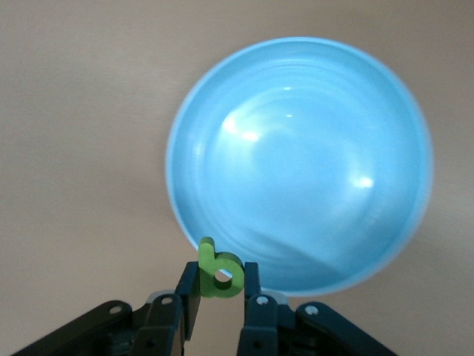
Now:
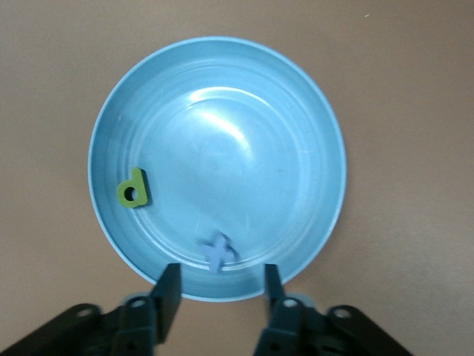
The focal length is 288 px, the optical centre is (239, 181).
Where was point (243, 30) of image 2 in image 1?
[280, 29]
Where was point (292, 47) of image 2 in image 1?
[332, 31]
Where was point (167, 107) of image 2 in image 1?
[227, 123]
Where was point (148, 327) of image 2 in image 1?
on the gripper
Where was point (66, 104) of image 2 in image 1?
[118, 150]
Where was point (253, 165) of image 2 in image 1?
[328, 155]
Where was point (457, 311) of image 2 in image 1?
out of view
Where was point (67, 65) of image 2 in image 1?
[108, 111]
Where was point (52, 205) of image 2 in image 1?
[132, 253]
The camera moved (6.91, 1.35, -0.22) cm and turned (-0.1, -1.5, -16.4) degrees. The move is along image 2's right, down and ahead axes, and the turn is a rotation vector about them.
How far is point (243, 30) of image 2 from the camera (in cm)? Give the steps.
In image 1: (280, 29)
Lens distortion: small
With the camera's turn undone = (280, 29) rotated by (0.1, 1.5, 16.4) degrees = (329, 46)
Parallax in x = 329 − 243 = 86 px
Pixels from centre = 329 − 239 = 90 px
Depth = (focal length × move right − pixels from centre × move ahead) / parallax = (288 × 6.91 − 90 × (-0.22)) / 86 = (1990.08 − (-19.8)) / 86 = 2009.88 / 86 = 23.4 cm
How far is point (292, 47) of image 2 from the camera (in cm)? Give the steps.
In image 1: (332, 31)
Lens distortion: small
With the camera's turn undone = (332, 31) rotated by (0.1, 1.5, 16.4) degrees = (380, 63)
Parallax in x = 380 − 292 = 88 px
Pixels from centre = 380 − 239 = 141 px
Depth = (focal length × move right − pixels from centre × move ahead) / parallax = (288 × 6.91 − 141 × (-0.22)) / 88 = (1990.08 − (-31.02)) / 88 = 2021.1 / 88 = 23.0 cm
